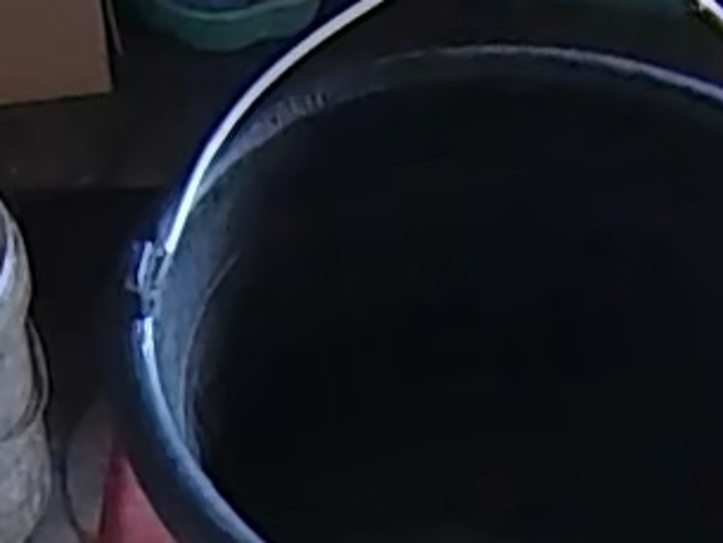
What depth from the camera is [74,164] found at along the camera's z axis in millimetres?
1388

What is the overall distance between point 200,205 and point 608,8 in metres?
0.17

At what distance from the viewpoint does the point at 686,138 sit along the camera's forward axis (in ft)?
1.97

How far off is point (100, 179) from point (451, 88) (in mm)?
915

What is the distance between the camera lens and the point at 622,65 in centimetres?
52.6

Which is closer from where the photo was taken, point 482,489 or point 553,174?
point 553,174

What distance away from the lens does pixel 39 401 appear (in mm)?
1330

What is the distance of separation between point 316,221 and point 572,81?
0.507ft

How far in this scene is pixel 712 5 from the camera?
0.51m

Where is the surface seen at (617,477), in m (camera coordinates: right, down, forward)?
(0.140, 0.113, 0.748)

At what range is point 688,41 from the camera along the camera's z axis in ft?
1.70

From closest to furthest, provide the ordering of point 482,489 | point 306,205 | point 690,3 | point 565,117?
point 690,3 < point 565,117 < point 306,205 < point 482,489

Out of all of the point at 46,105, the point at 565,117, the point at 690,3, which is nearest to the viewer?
the point at 690,3

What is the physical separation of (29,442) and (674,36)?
93.4 centimetres

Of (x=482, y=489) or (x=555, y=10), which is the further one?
(x=482, y=489)

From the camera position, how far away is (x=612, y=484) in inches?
29.56

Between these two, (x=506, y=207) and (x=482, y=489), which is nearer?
(x=506, y=207)

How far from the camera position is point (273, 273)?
670 millimetres

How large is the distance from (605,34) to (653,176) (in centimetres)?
11.4

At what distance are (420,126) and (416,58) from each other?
66 mm

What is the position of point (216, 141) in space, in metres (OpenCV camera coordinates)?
(-0.051, -0.046, 0.476)

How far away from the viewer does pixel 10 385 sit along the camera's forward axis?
3.971 feet

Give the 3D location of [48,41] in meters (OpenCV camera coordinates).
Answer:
(-0.313, -0.230, 1.333)
